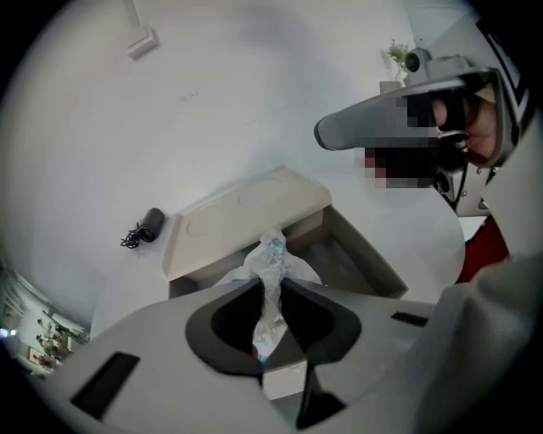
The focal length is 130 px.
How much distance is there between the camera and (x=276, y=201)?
17.3 cm

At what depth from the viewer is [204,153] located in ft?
1.17

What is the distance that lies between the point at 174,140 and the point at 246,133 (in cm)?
22.6

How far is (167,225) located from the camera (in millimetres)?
381

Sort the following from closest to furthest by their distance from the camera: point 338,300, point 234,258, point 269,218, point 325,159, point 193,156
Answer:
1. point 338,300
2. point 269,218
3. point 234,258
4. point 193,156
5. point 325,159

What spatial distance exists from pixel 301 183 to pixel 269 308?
16.1 cm

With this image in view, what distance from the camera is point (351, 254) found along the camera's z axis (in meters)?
0.15

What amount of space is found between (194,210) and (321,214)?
22.5 cm

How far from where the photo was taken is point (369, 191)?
0.842 ft

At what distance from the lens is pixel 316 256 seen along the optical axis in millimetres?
172

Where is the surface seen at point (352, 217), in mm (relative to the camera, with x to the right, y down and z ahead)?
(152, 2, 218)

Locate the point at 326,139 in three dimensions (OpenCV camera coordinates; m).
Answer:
(0.040, -0.056, 0.081)

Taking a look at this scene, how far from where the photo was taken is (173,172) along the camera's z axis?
34.6cm

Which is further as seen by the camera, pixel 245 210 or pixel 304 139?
pixel 304 139

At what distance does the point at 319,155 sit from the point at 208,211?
0.50 m

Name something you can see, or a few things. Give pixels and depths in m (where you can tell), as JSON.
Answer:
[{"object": "open box", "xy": [366, 264], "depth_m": 0.122}, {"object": "white crinkled packet", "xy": [273, 253]}]

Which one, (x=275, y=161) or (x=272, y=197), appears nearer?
(x=272, y=197)

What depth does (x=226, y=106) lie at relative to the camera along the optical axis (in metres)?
0.30
